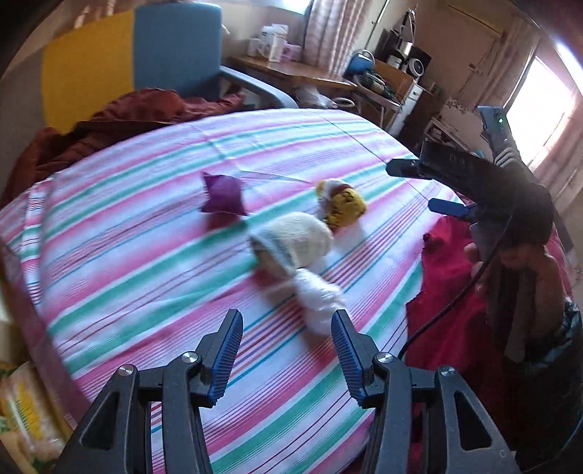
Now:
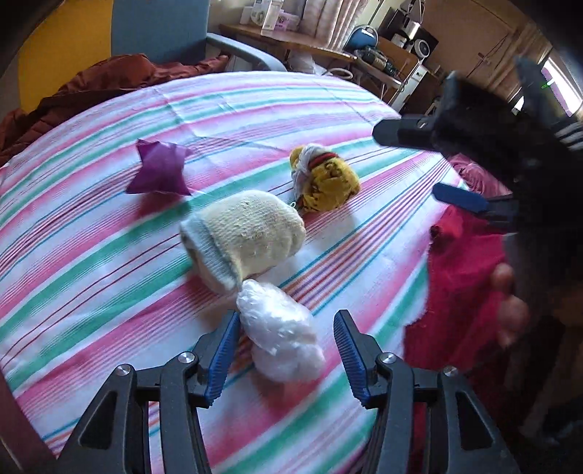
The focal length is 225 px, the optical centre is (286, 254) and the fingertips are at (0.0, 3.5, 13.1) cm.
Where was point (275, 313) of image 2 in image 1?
[319, 286]
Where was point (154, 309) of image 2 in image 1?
[229, 293]
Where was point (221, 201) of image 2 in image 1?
[277, 219]
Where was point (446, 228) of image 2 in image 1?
[437, 235]
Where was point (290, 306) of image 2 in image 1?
[328, 284]
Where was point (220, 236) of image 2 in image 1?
[282, 240]
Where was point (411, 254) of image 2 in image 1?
[408, 255]
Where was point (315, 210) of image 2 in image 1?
[336, 226]
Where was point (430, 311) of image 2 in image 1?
[426, 295]
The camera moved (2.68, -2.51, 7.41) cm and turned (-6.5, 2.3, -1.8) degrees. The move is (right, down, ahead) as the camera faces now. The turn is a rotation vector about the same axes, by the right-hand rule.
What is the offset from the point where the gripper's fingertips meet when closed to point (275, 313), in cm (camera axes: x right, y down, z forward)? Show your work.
In image 1: (319, 286)
Lens distortion: small
With the camera's turn undone = (319, 286) rotated by (6.5, -2.3, 1.8) degrees = (309, 261)
Disparity in y = 261 − 313 = -52 px
Pixels from centre = 261 − 254 = 7 px
Depth = (focal length × move down − pixels from centre × move ahead) ÷ disparity = (225 × (-2.51) − 7 × 7.41) ÷ (-52) = (-564.75 − 51.87) ÷ (-52) = -616.62 ÷ (-52) = 11.9 cm
Right of the camera = (x − centre x) × depth ÷ focal length = (275 − 286) × 11.9 ÷ 225 = -0.6 cm
Down from the camera = (y − centre y) × depth ÷ focal length = (313 − 254) × 11.9 ÷ 225 = 3.1 cm
From the fingertips = (right, down, depth) − fingertips = (-0.6, 3.1, 11.9) − (0.0, 3.5, 13.1) = (-0.6, -0.4, -1.2) cm
Between the fingers? yes
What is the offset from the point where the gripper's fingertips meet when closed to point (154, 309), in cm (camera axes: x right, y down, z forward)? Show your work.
In image 1: (229, 293)
Lens distortion: too large to triangulate
Depth ≈ 12.6 cm
Right of the camera ≈ -8.7 cm
Down from the camera ≈ 3.6 cm
From the fingertips = (right, down, depth) − fingertips = (-8.7, 3.6, 12.6) − (0.0, 3.5, 13.1) = (-8.7, 0.1, -0.5) cm
Between the fingers? no
